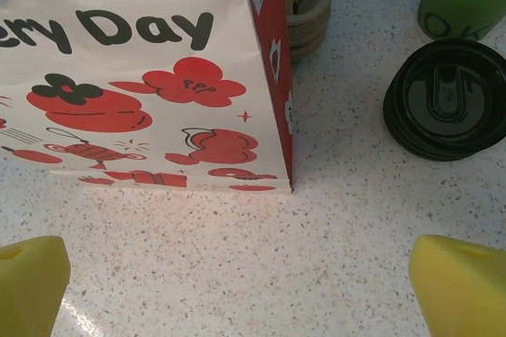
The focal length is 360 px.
(1) the black lid, width
Solution: 8.9 centimetres
(2) The black lid vs the bag, which is nearer the lens?
Solution: The bag
